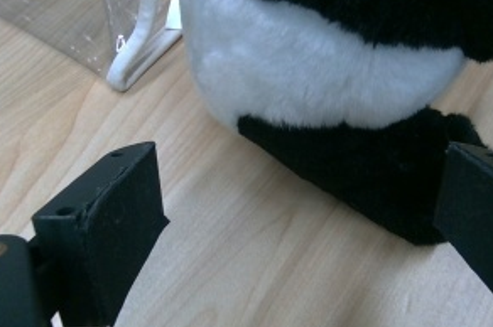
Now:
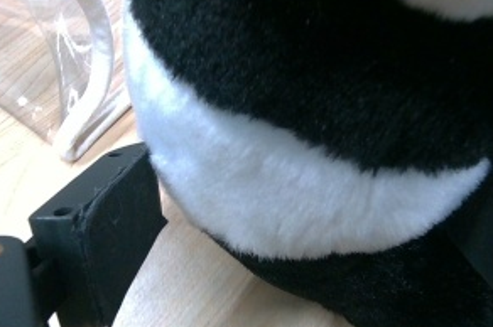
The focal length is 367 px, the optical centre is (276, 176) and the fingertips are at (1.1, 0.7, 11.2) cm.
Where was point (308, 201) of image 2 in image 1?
[328, 67]
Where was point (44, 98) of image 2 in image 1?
[95, 43]
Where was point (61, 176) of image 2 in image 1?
[112, 106]
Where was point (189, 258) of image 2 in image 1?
[227, 159]
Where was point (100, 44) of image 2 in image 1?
out of view
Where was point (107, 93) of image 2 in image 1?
[152, 33]
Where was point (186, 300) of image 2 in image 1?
[223, 193]
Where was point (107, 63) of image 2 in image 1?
[153, 5]
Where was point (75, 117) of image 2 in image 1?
[123, 56]
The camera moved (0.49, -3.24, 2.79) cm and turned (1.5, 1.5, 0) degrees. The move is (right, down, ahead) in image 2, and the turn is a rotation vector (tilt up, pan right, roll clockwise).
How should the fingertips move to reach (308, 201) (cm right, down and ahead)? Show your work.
In image 1: (328, 67)
Lens distortion: small
With the camera's turn undone = (328, 67) rotated by (-1.5, -1.5, 0) degrees = (318, 78)
Shift in y = 78 − 201 = -123 px
Pixels from centre = 78 − 176 = -98 px
Depth = (focal length × move down − pixels from centre × move ahead) ÷ shift = (367 × (-3.24) − (-98) × 2.79) ÷ (-123) = (-1189.08 − (-273.42)) ÷ (-123) = -915.66 ÷ (-123) = 7.4 cm
Right of the camera = (x − centre x) × depth ÷ focal length = (308 − 276) × 7.4 ÷ 367 = 0.6 cm
Down from the camera = (y − centre y) × depth ÷ focal length = (201 − 176) × 7.4 ÷ 367 = 0.5 cm
Offset = (right, down, depth) − fingertips = (0.6, 0.5, 7.4) − (1.1, 0.7, 11.2) = (-0.5, -0.2, -3.8) cm
Between the fingers? maybe
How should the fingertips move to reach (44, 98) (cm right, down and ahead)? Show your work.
In image 1: (95, 43)
Lens distortion: small
With the camera's turn undone = (95, 43) rotated by (-1.5, -1.5, 0) degrees = (85, 52)
Shift in y = 52 − 98 = -46 px
Pixels from centre = 52 − 176 = -124 px
Depth = (focal length × move down − pixels from centre × move ahead) ÷ shift = (367 × (-3.24) − (-124) × 2.79) ÷ (-46) = (-1189.08 − (-345.96)) ÷ (-46) = -843.12 ÷ (-46) = 18.3 cm
Right of the camera = (x − centre x) × depth ÷ focal length = (44 − 276) × 18.3 ÷ 367 = -11.6 cm
Down from the camera = (y − centre y) × depth ÷ focal length = (98 − 176) × 18.3 ÷ 367 = -3.9 cm
Offset = (right, down, depth) − fingertips = (-11.6, -3.9, 18.3) − (1.1, 0.7, 11.2) = (-12.7, -4.6, 7.1) cm
Between the fingers? no
